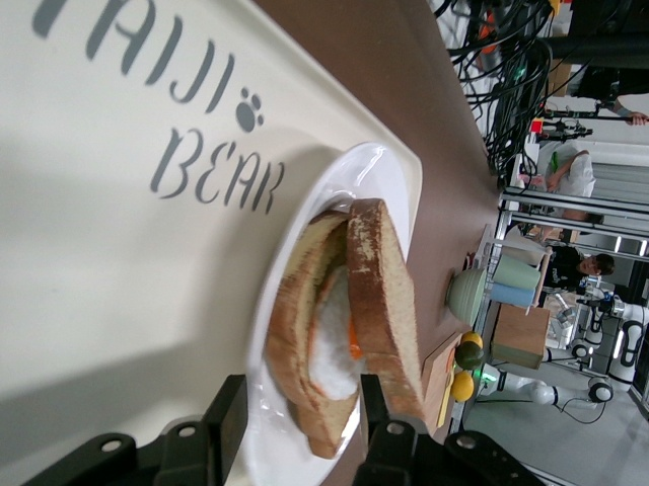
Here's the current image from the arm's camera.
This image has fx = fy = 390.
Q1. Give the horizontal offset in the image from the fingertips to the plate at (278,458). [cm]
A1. To line the gripper up with the plate at (278,458), it needs to move 2.0 centimetres left.

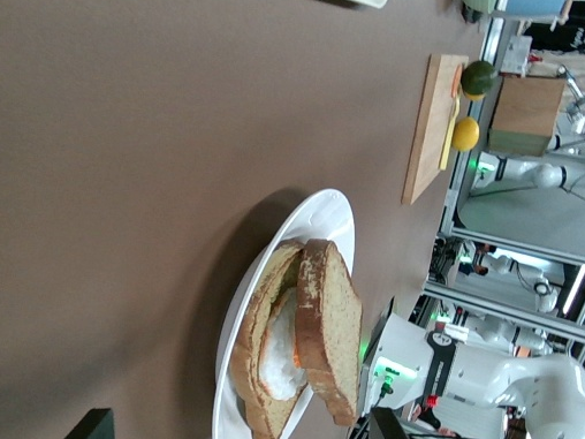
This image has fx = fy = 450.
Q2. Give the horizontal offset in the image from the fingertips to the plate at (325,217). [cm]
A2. To line the gripper up with the plate at (325,217), it needs to move 5.3 centimetres right.

